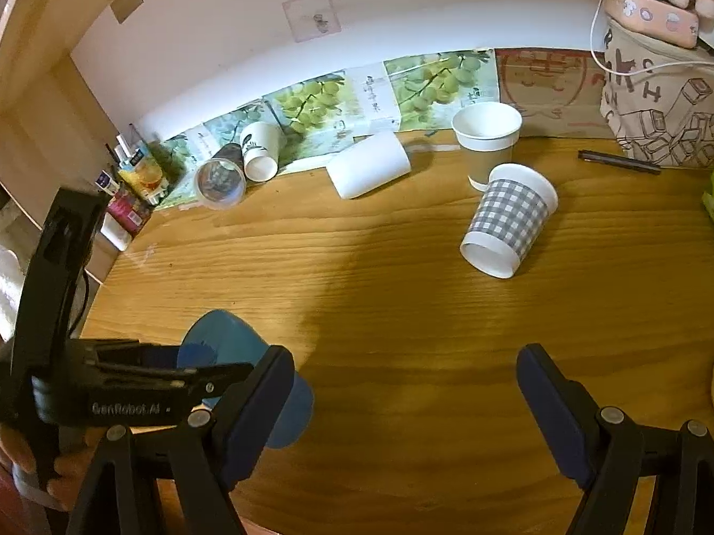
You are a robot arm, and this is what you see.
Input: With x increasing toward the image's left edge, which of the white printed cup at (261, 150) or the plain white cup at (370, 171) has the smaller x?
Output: The plain white cup.
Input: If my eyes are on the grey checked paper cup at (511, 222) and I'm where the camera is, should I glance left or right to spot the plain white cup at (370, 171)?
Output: Left.
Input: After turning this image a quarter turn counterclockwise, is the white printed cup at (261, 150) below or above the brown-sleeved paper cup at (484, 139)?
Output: Below.
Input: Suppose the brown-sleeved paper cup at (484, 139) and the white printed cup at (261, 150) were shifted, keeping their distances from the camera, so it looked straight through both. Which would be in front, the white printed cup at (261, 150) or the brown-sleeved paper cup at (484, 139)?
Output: The brown-sleeved paper cup.
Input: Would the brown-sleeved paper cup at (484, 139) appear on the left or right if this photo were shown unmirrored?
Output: Right.
